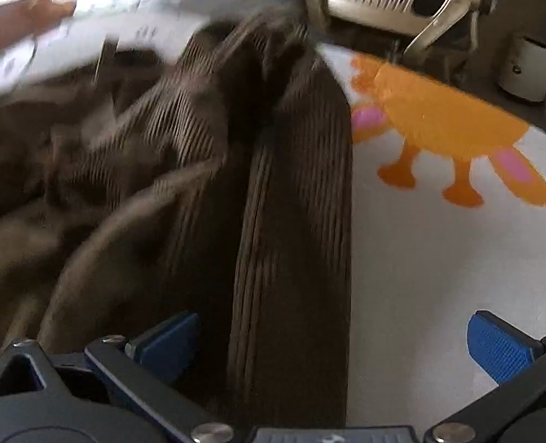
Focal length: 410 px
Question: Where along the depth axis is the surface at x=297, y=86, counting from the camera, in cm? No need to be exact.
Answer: 24 centimeters

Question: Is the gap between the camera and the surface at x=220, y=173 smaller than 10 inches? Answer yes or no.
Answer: yes

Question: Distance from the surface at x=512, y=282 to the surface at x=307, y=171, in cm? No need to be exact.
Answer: 13 centimeters

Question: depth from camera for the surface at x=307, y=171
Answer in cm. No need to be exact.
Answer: 21 centimeters

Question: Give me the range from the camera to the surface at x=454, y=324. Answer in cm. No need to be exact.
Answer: 19 centimeters

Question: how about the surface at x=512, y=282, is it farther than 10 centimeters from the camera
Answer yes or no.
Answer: yes

